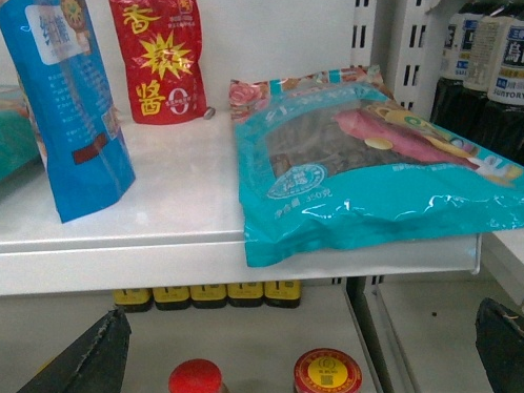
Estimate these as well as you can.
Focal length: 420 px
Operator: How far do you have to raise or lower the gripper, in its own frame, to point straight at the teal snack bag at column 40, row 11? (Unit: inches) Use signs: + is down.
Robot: -2.2
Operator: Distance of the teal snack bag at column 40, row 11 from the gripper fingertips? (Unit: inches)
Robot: 10.4
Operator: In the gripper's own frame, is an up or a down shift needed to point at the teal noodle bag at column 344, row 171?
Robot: down
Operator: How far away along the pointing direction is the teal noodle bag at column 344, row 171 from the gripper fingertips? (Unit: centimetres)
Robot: 18.6
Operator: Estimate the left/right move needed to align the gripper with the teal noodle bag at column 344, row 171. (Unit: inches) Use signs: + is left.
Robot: -1.9
